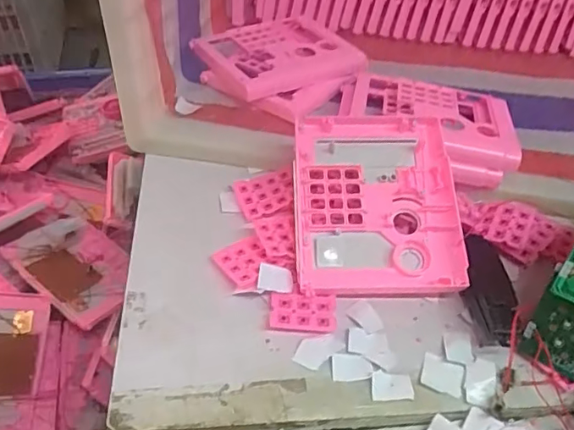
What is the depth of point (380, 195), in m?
0.445
